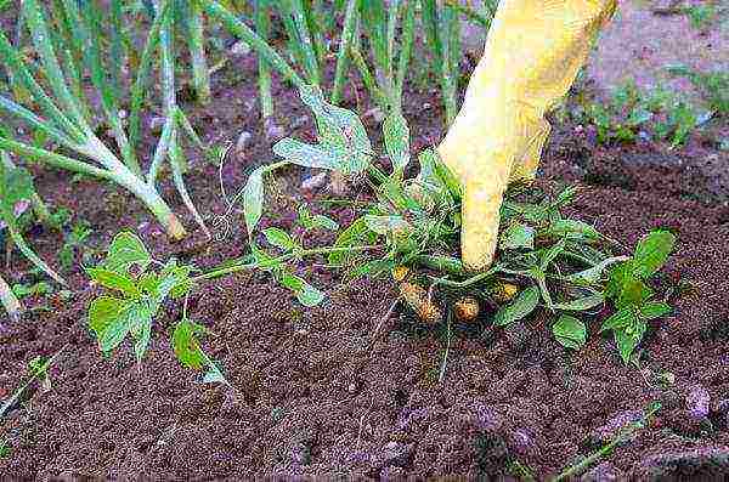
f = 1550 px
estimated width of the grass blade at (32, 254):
0.8 cm
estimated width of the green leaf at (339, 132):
3.4 cm
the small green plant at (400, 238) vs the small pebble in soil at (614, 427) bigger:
the small green plant
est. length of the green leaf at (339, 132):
7.3 cm
